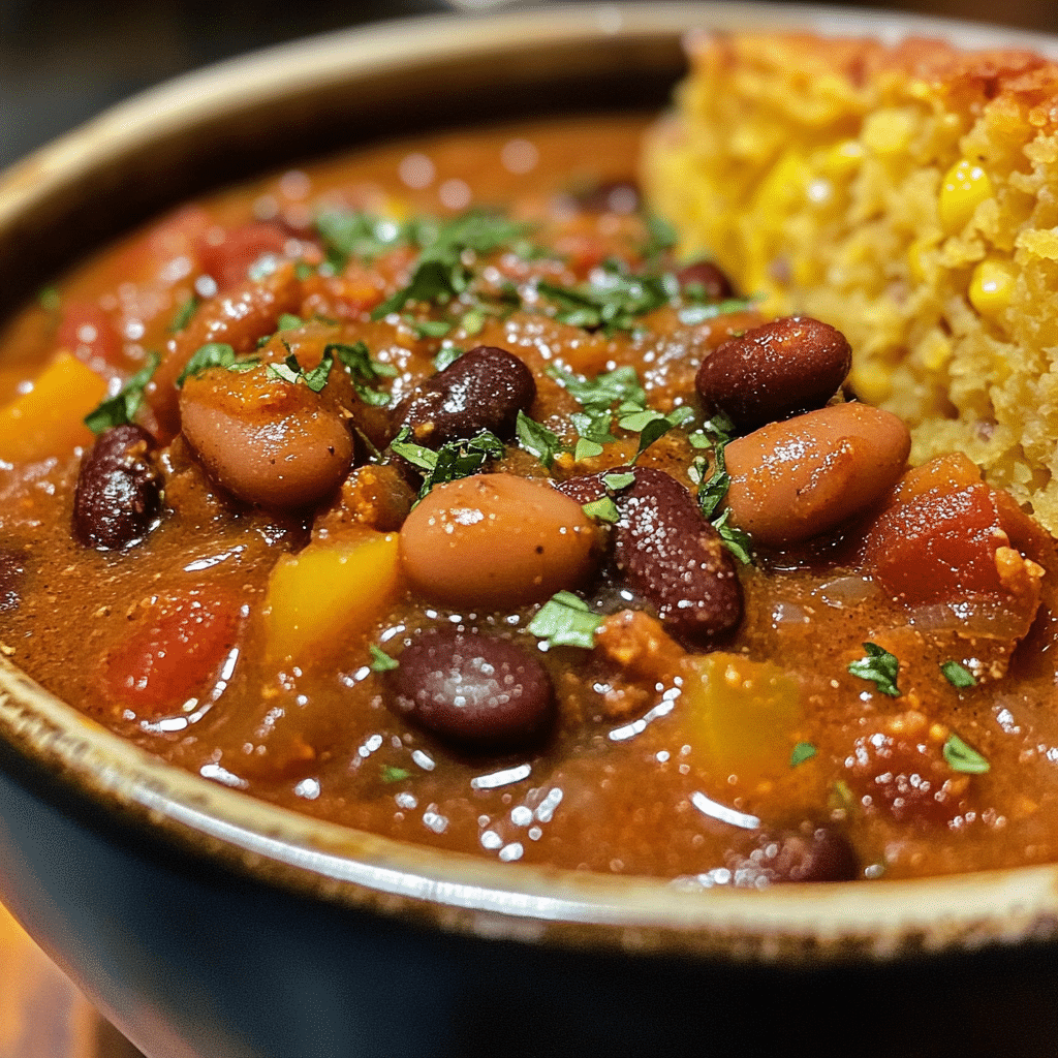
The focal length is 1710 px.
depth of the dark red bean at (668, 554):
0.128 m
Distance (the kidney bean at (497, 541), the diced tomato at (937, 546)):
0.035 m
the point at (206, 865) depth from viewpoint:
0.106 m
the yellow bell pepper piece at (331, 595) depth from viewpoint:
0.129 m
the kidney bean at (497, 541) distance from lens:
0.126 m
camera depth of the diced tomato at (937, 546):
0.133 m
closer to viewer the point at (249, 893) vs the point at (394, 464):
the point at (249, 893)
